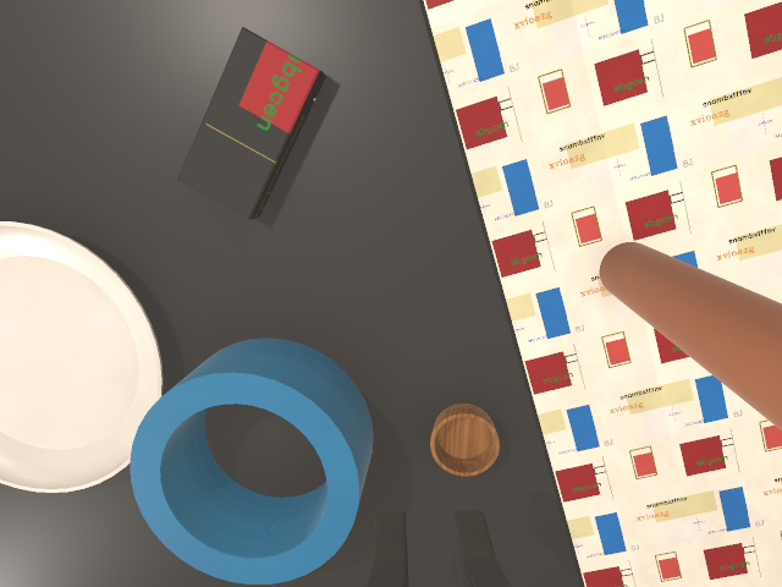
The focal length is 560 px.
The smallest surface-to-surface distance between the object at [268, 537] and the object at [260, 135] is 61 mm.
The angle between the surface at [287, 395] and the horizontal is 1°.
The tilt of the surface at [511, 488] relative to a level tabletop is 0°.
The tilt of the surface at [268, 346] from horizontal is 90°.
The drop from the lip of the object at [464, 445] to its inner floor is 12 mm.
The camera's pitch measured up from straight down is 14°.
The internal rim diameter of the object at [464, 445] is 29 mm.
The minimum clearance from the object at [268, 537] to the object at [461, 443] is 30 mm.
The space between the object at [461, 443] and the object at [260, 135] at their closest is 130 mm.
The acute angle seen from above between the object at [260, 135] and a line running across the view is 62°.
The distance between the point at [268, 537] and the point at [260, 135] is 188 mm.
